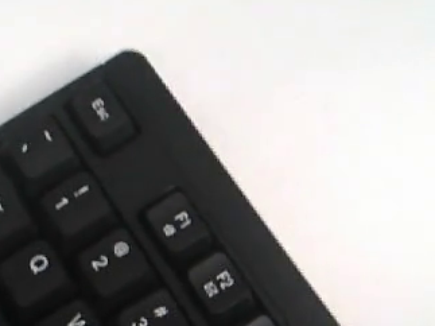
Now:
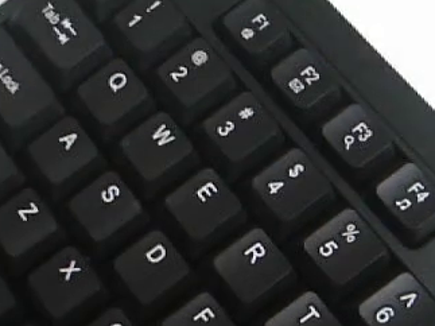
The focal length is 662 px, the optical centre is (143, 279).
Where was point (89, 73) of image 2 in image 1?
[11, 252]
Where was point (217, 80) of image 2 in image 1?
[136, 273]
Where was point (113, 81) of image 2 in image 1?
[34, 263]
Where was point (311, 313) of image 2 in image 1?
out of view
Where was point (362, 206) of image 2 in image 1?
out of view
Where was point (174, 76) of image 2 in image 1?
[95, 264]
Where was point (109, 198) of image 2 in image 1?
out of view
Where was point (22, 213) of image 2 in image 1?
out of view
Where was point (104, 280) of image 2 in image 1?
out of view
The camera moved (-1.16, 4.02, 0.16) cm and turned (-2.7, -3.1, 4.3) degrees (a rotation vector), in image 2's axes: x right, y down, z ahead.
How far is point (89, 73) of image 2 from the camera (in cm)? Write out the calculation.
Match in image 1: (11, 252)
Lens distortion: small
With the camera's turn undone = (11, 252) rotated by (2.7, 3.1, -4.3) degrees = (45, 230)
Shift in y = 230 - 73 = 157 px
Pixels from centre = 230 - 279 = -49 px
Depth = (focal length · move down - pixels from centre · move ahead) / shift = (662 · 4.02 - (-49) · 0.16) / 157 = (2661.24 - (-7.84)) / 157 = 2669.08 / 157 = 17.0 cm
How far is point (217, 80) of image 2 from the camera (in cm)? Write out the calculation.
Match in image 1: (136, 273)
Lens distortion: small
With the camera's turn undone = (136, 273) rotated by (2.7, 3.1, -4.3) degrees = (170, 241)
Shift in y = 241 - 80 = 161 px
Pixels from centre = 241 - 279 = -38 px
Depth = (focal length · move down - pixels from centre · move ahead) / shift = (662 · 4.02 - (-38) · 0.16) / 161 = (2661.24 - (-6.08)) / 161 = 2667.32 / 161 = 16.6 cm
